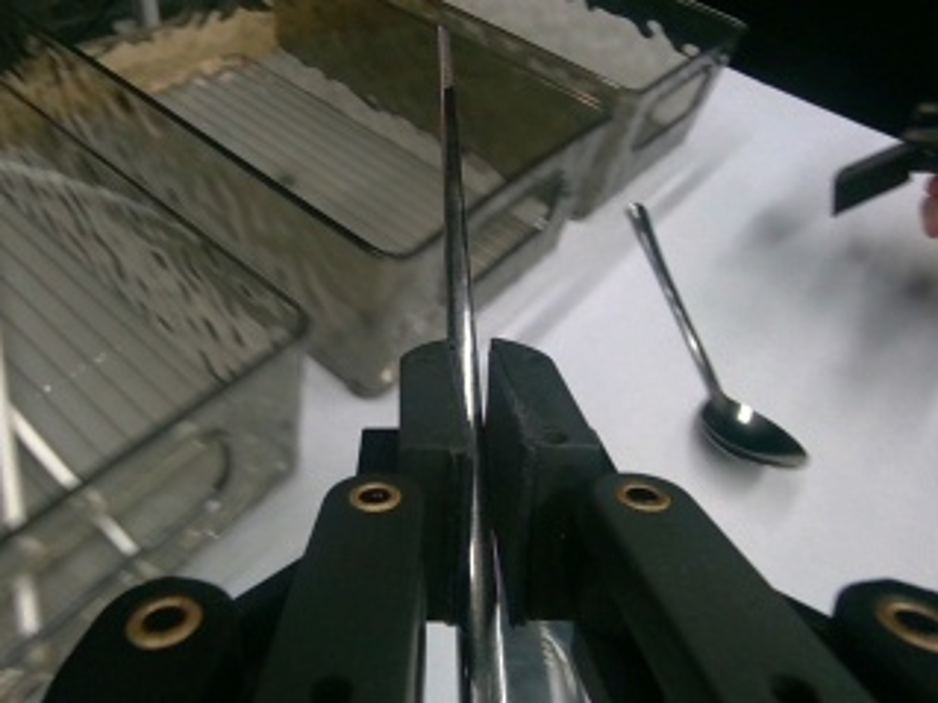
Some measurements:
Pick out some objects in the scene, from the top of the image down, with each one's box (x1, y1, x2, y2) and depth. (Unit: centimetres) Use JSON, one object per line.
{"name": "clear plastic tray", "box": [444, 0, 744, 218], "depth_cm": 42.9}
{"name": "silver spoon", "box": [626, 203, 809, 468], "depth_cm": 26.2}

